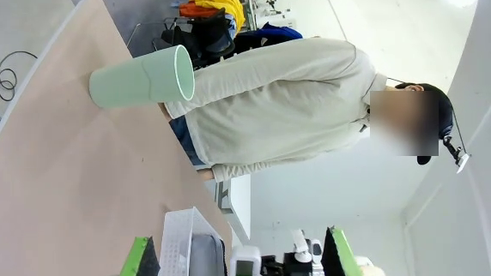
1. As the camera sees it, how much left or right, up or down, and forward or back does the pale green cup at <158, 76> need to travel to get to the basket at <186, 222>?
1.5 cm right, then 27.5 cm down, then 26.4 cm forward
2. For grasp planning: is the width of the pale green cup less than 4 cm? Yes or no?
no
